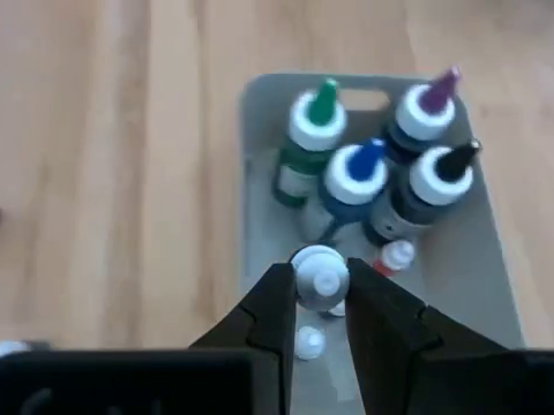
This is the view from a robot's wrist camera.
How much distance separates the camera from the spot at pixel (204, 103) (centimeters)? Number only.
30

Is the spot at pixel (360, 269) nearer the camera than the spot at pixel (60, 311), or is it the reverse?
spot at pixel (360, 269)

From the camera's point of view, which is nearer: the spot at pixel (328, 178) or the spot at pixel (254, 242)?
spot at pixel (328, 178)

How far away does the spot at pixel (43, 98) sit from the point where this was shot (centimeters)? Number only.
29

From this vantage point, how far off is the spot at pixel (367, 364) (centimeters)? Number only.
8

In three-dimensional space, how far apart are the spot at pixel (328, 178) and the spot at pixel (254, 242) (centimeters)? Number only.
9

